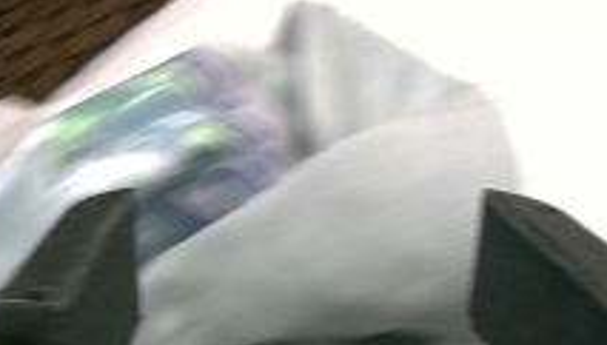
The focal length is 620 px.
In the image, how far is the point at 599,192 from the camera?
0.833 ft

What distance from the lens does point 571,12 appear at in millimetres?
343

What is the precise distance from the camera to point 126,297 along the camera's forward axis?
0.286 ft

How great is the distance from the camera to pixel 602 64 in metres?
0.31

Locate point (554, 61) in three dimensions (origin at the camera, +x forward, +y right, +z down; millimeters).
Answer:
(313, 121, -54)

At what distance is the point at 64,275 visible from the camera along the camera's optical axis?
7.0 centimetres

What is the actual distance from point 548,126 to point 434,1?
0.11m

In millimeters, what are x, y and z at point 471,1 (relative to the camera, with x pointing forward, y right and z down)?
(348, 90, -93)

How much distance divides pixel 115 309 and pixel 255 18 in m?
0.27

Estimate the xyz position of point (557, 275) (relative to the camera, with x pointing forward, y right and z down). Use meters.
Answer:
(0.079, 0.031, 0.013)

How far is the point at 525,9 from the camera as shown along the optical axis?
34.3cm

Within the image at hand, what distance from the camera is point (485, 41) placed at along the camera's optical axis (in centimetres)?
32.3

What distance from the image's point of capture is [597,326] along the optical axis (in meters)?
0.07

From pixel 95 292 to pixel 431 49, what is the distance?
271 millimetres

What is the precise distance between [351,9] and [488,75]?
0.08m

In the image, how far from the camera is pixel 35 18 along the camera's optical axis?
26.7 cm
